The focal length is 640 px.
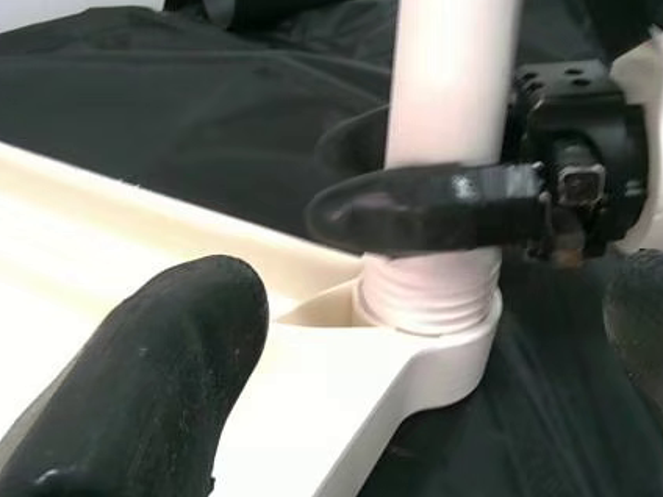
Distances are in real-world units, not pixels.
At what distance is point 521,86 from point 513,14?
29 millimetres

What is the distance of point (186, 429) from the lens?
71mm

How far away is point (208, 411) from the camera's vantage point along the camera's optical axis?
7.9 cm

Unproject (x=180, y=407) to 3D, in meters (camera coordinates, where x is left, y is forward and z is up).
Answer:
(0.016, 0.070, -0.017)

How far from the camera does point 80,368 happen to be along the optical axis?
6.9 centimetres

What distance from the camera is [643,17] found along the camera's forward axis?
0.16 meters

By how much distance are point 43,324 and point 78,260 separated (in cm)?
3.3

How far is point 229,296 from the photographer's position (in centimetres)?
8.9

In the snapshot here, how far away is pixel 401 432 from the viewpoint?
9.10 inches

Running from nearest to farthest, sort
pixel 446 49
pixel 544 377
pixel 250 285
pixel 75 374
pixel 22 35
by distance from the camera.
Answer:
pixel 75 374
pixel 250 285
pixel 446 49
pixel 544 377
pixel 22 35

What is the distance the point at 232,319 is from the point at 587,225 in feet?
0.44

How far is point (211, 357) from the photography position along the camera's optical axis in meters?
0.08

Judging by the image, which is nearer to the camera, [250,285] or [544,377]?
[250,285]

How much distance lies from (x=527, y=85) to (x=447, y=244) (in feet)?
0.20

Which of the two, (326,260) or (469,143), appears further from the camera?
(326,260)

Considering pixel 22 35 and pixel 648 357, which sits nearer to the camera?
pixel 648 357

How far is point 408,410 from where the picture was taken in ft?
0.72

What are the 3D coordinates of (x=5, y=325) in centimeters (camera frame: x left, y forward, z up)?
(13.5, 27.4, -3.2)

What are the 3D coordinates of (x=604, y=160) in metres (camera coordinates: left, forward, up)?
(-0.078, 0.177, 0.025)

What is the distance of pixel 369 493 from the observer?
21.3cm

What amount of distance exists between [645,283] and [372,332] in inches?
5.46

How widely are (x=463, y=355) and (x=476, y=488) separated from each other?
0.146 ft

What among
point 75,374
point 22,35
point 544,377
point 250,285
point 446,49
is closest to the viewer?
point 75,374
